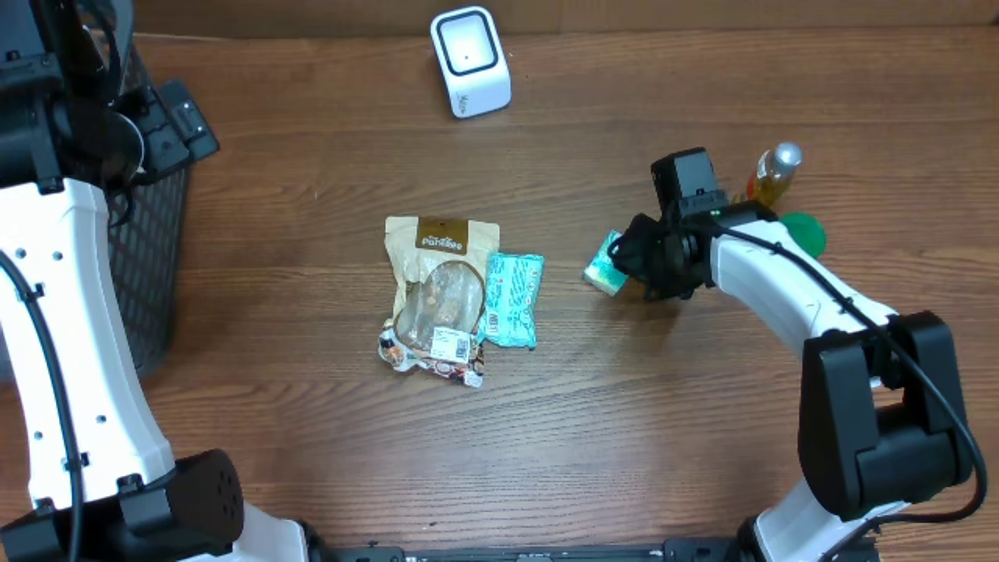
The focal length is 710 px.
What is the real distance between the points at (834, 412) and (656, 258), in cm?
35.2
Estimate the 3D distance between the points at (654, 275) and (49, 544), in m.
0.622
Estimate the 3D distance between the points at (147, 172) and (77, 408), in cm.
24.7
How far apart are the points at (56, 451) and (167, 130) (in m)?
0.284
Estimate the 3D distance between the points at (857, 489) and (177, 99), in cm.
59.2
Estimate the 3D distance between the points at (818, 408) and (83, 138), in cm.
48.7
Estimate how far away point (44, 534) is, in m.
0.382
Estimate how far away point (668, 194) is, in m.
0.739
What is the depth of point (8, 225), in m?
0.386
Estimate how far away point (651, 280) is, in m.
0.825
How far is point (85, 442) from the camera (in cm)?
38.8
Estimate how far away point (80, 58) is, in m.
0.469
